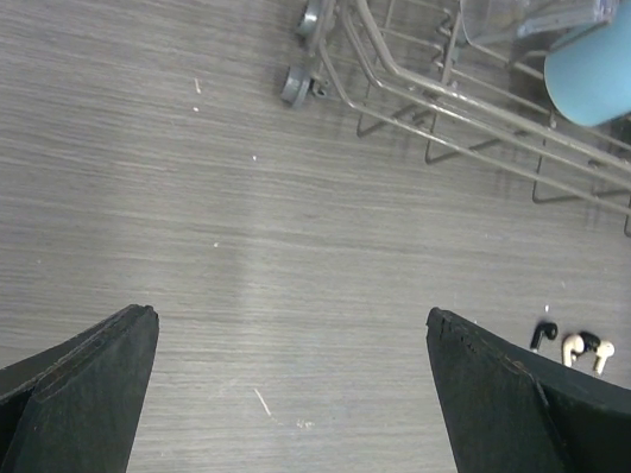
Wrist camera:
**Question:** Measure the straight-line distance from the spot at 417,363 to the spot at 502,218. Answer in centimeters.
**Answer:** The spot at 417,363 and the spot at 502,218 sit about 15.3cm from each other.

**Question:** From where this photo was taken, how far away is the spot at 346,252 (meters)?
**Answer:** The depth of the spot at 346,252 is 0.378m.

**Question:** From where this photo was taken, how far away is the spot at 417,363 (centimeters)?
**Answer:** The spot at 417,363 has a depth from the camera of 39.3cm.

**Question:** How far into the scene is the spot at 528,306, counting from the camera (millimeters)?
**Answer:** The depth of the spot at 528,306 is 433mm.

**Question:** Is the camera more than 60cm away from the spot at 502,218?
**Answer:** nope

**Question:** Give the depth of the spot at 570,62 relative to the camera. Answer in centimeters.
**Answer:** The spot at 570,62 has a depth from the camera of 37.4cm.

